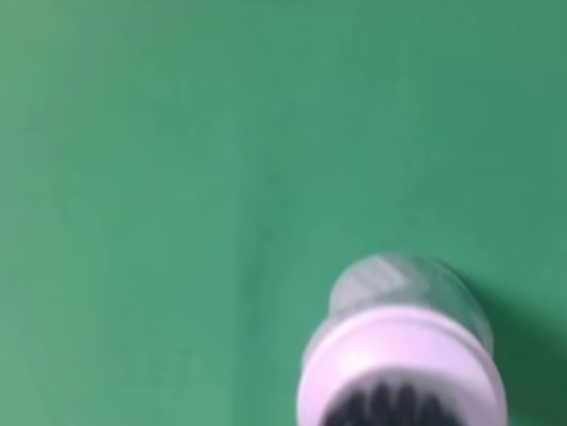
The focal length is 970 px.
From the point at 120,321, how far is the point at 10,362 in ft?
0.117

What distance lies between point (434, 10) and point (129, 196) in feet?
0.349

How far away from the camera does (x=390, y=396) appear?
162mm

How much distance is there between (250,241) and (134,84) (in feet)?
0.193

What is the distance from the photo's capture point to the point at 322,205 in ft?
0.946

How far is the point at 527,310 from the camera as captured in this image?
28.0 centimetres

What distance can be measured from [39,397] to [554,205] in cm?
16.5

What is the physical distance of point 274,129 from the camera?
0.290 meters

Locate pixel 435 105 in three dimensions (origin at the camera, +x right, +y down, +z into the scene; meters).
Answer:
(0.045, -0.032, 0.284)

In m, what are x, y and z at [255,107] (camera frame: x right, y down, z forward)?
(-0.008, -0.032, 0.291)

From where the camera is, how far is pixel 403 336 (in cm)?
17.1

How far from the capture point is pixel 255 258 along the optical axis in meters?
0.291

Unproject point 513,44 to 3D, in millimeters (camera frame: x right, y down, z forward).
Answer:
(67, -49, 281)

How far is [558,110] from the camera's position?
0.916 feet

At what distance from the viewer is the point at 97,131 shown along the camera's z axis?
0.297m

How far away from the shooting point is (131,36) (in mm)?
296

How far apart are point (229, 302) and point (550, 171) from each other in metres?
0.102

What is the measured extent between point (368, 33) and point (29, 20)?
103 millimetres
